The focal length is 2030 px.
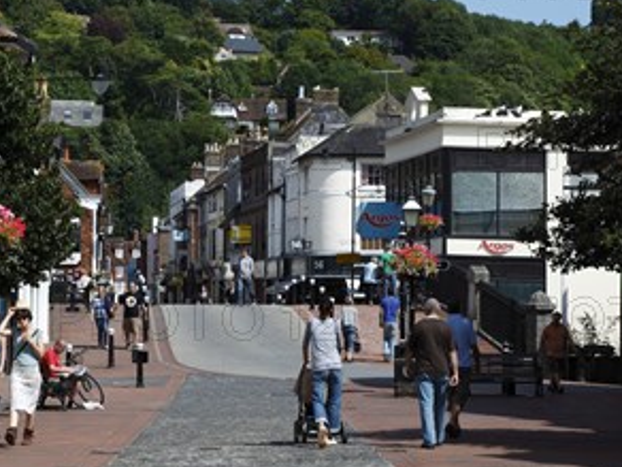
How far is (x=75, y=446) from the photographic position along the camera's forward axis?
2522 centimetres

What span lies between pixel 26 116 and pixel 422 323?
13629 millimetres

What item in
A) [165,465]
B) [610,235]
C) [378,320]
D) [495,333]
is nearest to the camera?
[165,465]

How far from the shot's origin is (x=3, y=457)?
23376mm

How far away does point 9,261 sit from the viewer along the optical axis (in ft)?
114

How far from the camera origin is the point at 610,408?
118ft

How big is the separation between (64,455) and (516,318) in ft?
97.6

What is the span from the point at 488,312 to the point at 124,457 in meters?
32.0

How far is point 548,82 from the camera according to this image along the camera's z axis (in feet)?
99.4

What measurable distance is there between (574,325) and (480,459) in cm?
4139

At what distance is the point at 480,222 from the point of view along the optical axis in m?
77.1

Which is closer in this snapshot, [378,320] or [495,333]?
[495,333]

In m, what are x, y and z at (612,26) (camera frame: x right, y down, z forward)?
(4.14, -2.84, 28.00)

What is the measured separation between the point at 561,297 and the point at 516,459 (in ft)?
153

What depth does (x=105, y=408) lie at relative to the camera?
3471cm

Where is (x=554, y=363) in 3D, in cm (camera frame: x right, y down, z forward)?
(494, 263, 4136)

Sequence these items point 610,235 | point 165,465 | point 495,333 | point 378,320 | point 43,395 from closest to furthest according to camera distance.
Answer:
point 165,465 < point 610,235 < point 43,395 < point 495,333 < point 378,320

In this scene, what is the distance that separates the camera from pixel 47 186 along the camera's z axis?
35637mm

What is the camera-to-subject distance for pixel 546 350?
41.8 meters

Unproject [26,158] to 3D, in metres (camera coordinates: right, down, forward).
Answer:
(-5.09, -1.33, 36.24)

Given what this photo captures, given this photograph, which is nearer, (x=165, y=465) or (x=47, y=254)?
(x=165, y=465)

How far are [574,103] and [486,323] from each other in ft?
85.9

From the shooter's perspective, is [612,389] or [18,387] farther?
[612,389]
